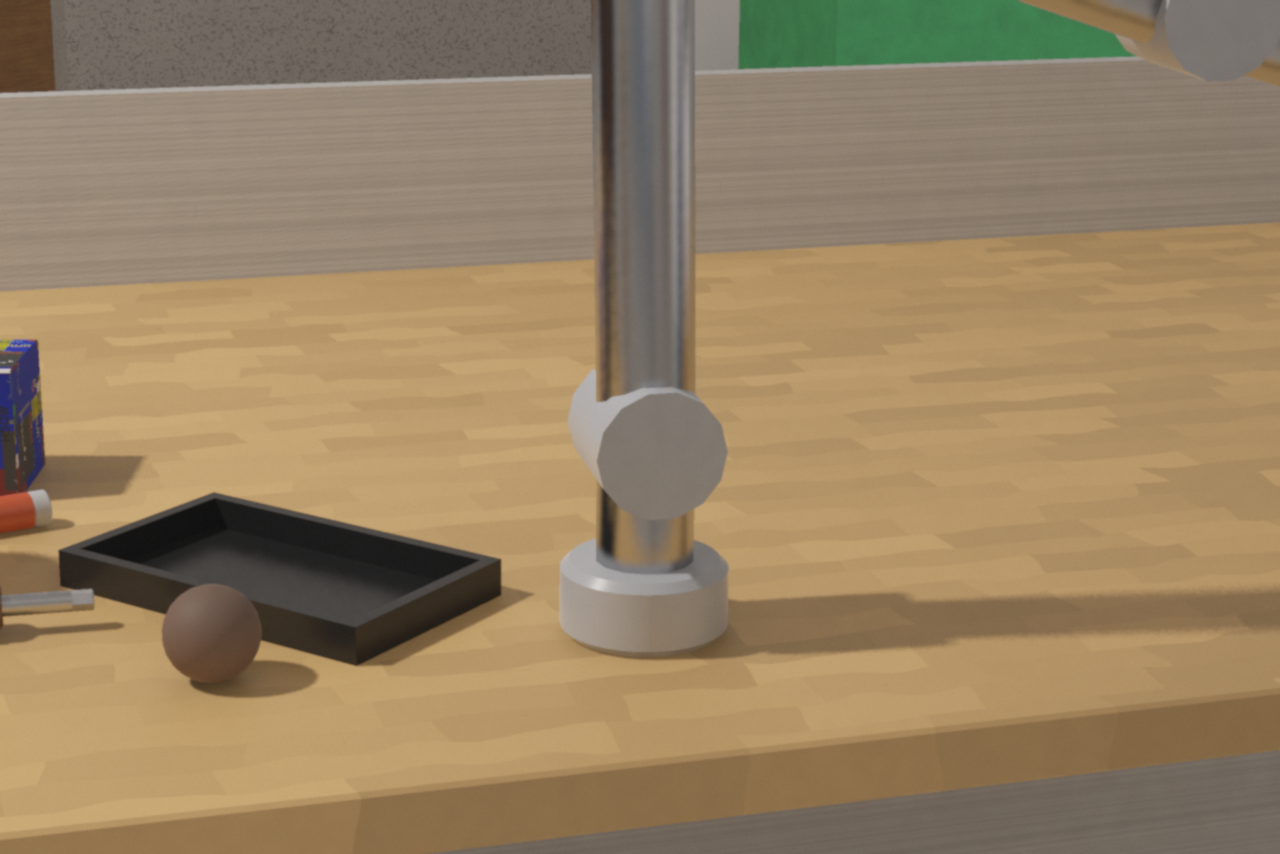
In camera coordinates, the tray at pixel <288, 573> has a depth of 1198mm.
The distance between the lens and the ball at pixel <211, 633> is 1049mm.
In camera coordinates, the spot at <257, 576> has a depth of 1194mm.
